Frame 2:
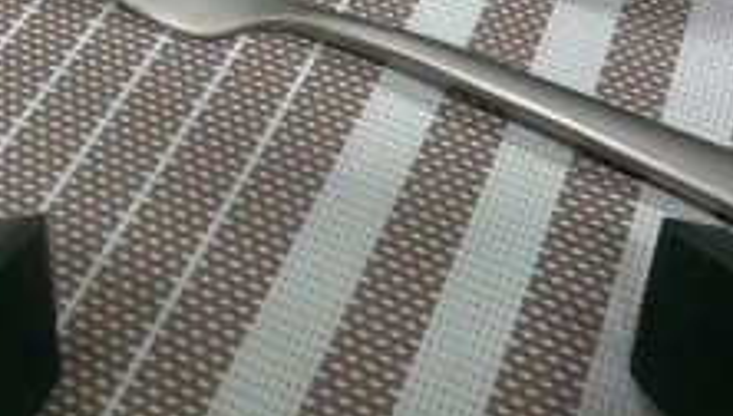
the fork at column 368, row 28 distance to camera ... 4.9 inches
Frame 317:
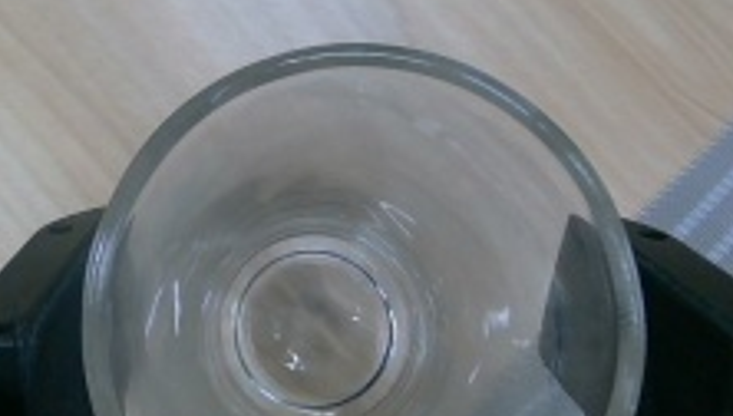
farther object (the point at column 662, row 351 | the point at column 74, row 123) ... the point at column 74, row 123
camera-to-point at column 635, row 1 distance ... 10.0 inches
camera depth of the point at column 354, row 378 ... 7.4 inches
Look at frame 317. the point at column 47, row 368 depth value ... 2.8 inches
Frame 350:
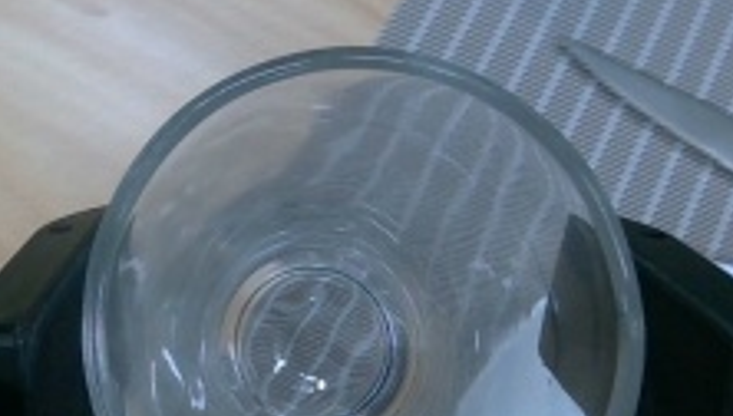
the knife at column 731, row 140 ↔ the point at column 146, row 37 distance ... 8.3 inches
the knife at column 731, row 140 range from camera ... 10.9 inches
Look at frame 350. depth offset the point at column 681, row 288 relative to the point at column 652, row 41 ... -8.0 inches
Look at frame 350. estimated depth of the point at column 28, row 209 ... 8.7 inches
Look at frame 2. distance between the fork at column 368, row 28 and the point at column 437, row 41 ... 0.5 inches
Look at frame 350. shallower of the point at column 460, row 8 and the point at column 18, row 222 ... the point at column 18, row 222
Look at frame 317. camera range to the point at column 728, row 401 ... 2.9 inches
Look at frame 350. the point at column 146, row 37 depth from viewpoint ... 9.6 inches
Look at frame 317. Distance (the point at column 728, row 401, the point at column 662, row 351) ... 0.4 inches
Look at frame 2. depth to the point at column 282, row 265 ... 4.2 inches
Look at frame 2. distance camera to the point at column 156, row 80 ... 4.7 inches
